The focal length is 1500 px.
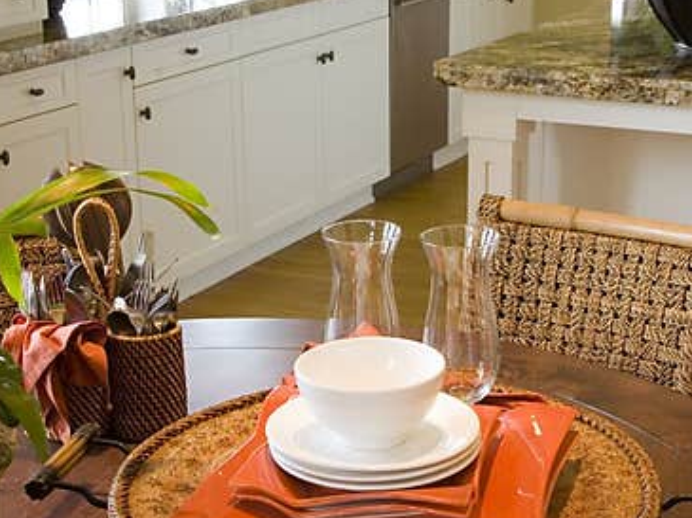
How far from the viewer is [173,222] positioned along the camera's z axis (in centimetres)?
450

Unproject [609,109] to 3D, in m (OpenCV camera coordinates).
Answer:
(0.57, -0.32, 3.26)

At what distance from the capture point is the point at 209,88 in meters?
4.57

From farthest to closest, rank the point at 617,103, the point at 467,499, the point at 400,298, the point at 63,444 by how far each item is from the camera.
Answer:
the point at 400,298 > the point at 617,103 > the point at 63,444 > the point at 467,499

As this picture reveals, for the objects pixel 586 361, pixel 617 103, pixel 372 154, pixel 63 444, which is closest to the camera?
pixel 63 444

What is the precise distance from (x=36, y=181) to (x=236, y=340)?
6.69 feet

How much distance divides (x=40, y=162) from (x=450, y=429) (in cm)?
266

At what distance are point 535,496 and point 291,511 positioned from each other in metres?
0.22

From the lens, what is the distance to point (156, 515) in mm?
1409

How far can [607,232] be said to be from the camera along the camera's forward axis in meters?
2.10

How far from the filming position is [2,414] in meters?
1.20

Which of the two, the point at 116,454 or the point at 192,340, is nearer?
the point at 116,454

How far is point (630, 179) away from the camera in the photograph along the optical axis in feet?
11.9

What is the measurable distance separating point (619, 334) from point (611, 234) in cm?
14

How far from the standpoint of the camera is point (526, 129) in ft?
11.4

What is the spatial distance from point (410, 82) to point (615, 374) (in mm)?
4106

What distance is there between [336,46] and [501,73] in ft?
6.65

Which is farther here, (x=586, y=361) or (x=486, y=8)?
(x=486, y=8)

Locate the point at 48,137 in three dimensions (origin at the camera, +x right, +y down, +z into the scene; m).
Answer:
(-0.76, -0.31, 3.88)

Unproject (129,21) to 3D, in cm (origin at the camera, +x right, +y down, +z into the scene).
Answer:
(-60, -65, 422)

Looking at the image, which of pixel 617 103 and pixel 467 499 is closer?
pixel 467 499

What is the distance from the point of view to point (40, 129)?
3841mm

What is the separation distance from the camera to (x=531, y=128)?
3.50 meters
